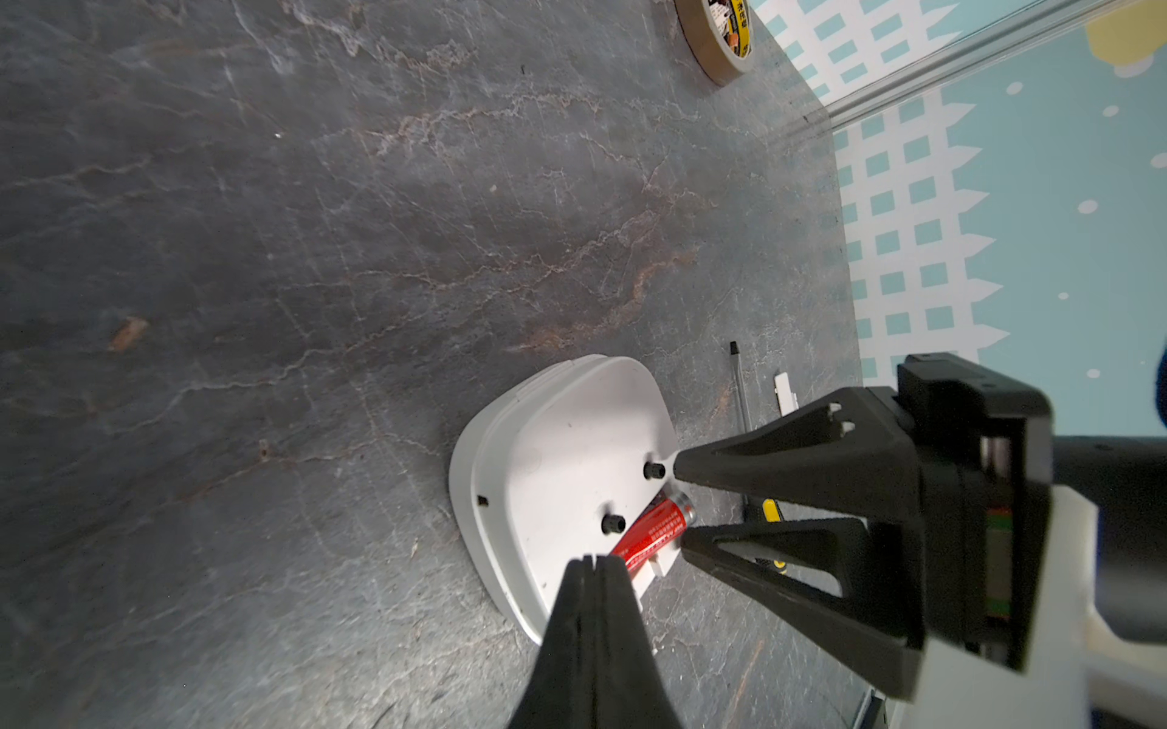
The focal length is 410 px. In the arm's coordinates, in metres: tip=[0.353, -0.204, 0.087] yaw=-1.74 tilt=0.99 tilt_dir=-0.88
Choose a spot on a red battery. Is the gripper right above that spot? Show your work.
Red battery: pixel (658, 527)
Where the gripper would land: (445, 538)
Error right in the image ~ 0.085 m
Error up in the image ~ -0.003 m
Image right, in the arm's axes = (cos(yaw), sin(yaw)) = (cos(-1.74), sin(-1.74)) = (-0.168, -0.986)
Image up, in the arm's axes = (-sin(yaw), cos(yaw)) = (0.986, -0.168)
Move = error right * image right + error up * image up = 0.085 * (-0.168, -0.986) + (-0.003) * (0.986, -0.168) = (-0.017, -0.083) m
Goal = tip + move = (0.353, -0.204) + (-0.017, -0.083) = (0.336, -0.287) m
Distance to move = sqrt((-0.017)**2 + (-0.083)**2) = 0.085 m
Lined up (within 0.02 m)? 0.085 >= 0.02, so no
